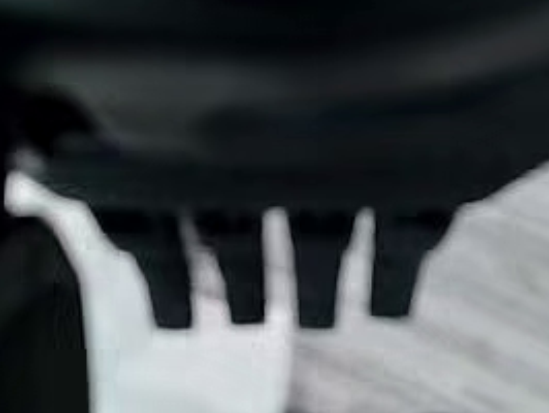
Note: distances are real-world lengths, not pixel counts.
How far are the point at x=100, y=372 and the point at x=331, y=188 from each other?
Approx. 302 mm.
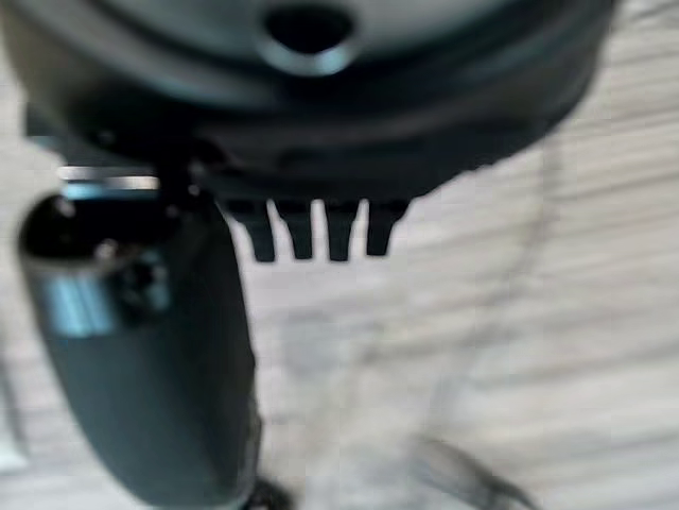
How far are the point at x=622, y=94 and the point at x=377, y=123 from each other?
Approx. 823 mm.
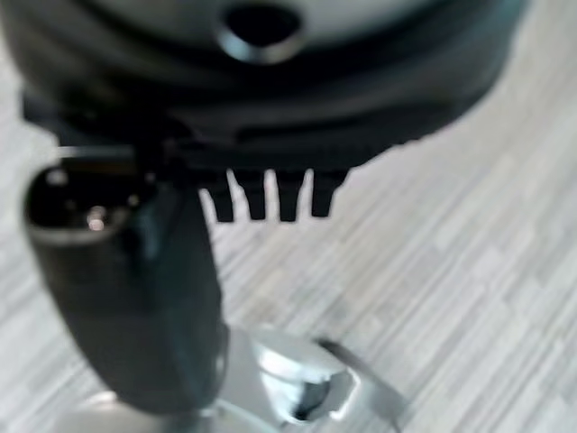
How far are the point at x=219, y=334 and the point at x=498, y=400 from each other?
Approx. 862 mm.
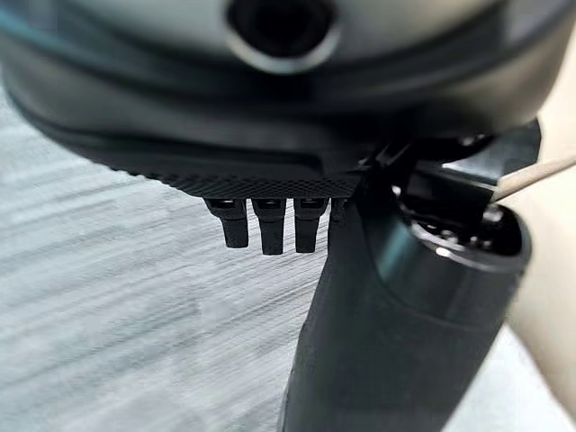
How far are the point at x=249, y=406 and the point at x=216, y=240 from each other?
Approx. 360 mm.
